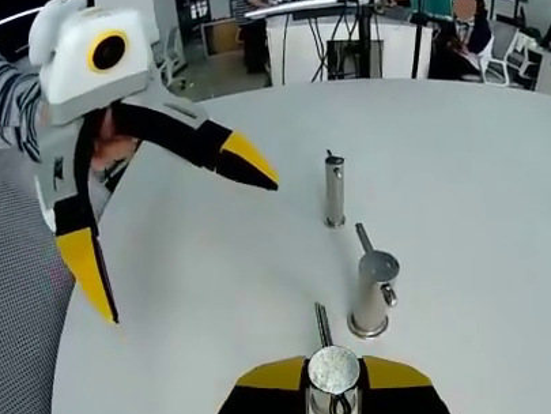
Query: Out of the spot at pixel 182,75 and the spot at pixel 199,93, which one is the farther away?
Result: the spot at pixel 182,75
Query: Estimate the camera's range to the spot at pixel 113,46.
Result: 13.0 cm
Query: I want to know how far the spot at pixel 253,293 is from the camera.
Result: 20.2 cm
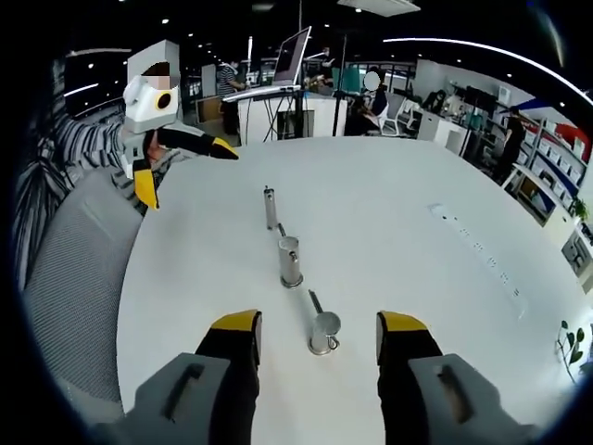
Query: Out of the spot at pixel 350,218 and the spot at pixel 390,327, which one is the farther away?
Result: the spot at pixel 350,218
Query: Estimate the camera's range to the spot at pixel 354,310.
Result: 19.8 cm
Query: I want to know how far the spot at pixel 302,304 is from the camera.
Result: 20.3 cm
